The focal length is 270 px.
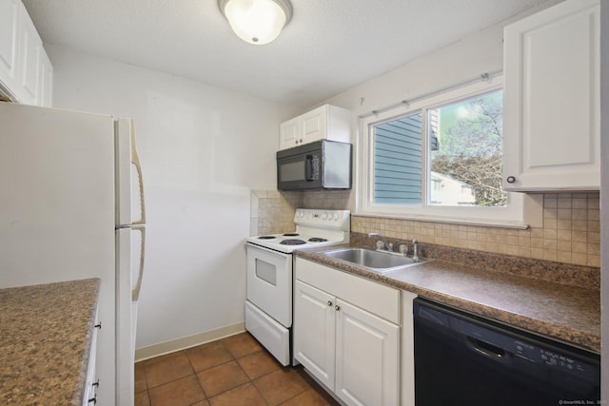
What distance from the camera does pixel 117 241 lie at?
125 cm

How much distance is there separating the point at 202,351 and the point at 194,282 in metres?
0.56

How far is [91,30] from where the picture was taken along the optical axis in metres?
1.68

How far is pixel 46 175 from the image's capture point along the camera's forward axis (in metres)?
1.12

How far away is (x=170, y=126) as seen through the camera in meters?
2.25

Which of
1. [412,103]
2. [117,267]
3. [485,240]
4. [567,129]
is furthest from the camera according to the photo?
[412,103]

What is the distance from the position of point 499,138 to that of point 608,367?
4.93 feet

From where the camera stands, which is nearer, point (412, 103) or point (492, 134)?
point (492, 134)

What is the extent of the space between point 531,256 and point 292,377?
65.8 inches

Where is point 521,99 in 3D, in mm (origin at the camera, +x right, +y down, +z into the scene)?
(922, -440, 1164)

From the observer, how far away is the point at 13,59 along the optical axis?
1.16m

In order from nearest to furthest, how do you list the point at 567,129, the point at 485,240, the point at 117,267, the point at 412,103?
the point at 567,129 → the point at 117,267 → the point at 485,240 → the point at 412,103

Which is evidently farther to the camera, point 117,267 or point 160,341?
point 160,341

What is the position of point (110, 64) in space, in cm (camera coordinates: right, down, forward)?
(-143, -103, 203)

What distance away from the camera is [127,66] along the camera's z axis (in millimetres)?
2086

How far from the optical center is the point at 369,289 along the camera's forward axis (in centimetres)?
143

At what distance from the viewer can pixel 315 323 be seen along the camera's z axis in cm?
180

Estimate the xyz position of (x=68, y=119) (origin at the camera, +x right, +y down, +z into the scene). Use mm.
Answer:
(-988, -350, 1146)

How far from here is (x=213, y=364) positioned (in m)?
2.10

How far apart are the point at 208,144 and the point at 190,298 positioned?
1.35m

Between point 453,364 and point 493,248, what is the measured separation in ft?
2.54

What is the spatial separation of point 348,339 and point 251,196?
5.27 feet
